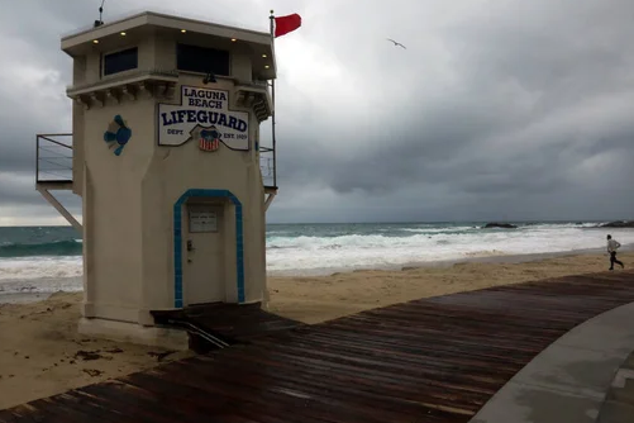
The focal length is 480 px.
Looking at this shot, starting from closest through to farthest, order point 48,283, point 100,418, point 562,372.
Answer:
point 100,418, point 562,372, point 48,283

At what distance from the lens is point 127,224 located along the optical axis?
9.50 meters

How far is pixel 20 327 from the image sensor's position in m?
11.5

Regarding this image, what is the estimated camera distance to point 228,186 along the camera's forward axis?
9837 mm

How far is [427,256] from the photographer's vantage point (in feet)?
118

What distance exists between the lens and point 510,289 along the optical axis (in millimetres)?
11549

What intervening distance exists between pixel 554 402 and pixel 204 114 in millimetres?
7820

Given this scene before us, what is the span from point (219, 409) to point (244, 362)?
144 cm

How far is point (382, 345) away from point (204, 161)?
5.33 meters

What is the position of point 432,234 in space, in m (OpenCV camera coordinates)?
(16.45, 3.37, 68.60)

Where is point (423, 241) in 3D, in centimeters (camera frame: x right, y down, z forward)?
(1183, 333, 5345)

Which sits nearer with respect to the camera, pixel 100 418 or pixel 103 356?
pixel 100 418

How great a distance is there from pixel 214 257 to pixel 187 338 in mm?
1815

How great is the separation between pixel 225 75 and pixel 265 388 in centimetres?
725

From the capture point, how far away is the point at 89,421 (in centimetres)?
380

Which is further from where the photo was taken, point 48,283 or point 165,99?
point 48,283

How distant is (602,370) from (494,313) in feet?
11.1

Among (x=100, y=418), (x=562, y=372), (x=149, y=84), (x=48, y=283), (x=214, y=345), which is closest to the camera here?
(x=100, y=418)

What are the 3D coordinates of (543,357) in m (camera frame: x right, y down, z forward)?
(2.64, 1.71, 5.61)

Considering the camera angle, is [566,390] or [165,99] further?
[165,99]

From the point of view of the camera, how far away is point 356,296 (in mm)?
16728

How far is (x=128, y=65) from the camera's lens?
9.74 meters

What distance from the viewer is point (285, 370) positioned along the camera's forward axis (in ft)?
17.2
